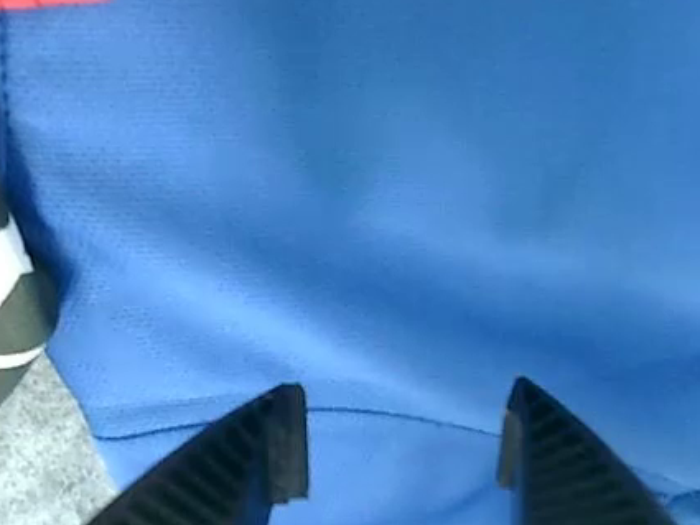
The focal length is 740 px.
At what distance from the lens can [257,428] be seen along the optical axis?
11.5 centimetres

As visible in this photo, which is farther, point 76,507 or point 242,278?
point 76,507

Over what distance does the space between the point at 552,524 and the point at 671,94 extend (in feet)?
0.308

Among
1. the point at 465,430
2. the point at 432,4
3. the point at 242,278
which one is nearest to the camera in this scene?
the point at 432,4

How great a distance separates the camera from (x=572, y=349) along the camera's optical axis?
16.8 cm

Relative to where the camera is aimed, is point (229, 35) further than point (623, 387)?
No

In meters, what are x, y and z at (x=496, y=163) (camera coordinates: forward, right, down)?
(0.151, 0.030, -0.020)

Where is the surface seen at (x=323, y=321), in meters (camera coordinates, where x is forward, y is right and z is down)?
(0.163, -0.006, 0.013)

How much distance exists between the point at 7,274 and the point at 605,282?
0.392 ft

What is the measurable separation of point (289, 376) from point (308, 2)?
83mm

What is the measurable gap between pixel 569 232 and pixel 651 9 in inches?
1.79

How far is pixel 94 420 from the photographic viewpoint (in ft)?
0.578

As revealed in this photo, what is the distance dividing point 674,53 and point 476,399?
8.5 cm

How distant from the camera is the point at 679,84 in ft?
0.481

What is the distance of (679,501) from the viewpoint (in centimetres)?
18.4

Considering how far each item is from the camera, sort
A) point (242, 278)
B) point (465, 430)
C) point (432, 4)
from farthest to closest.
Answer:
point (465, 430) > point (242, 278) > point (432, 4)

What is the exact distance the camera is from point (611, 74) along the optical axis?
0.145 metres

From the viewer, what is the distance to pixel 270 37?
13.9 cm

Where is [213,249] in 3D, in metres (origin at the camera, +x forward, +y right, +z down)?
(0.158, -0.029, -0.003)

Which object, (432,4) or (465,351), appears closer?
(432,4)

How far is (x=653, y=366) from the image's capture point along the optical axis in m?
0.170

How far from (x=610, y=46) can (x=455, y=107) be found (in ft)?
0.101

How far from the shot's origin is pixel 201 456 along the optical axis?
4.18 inches
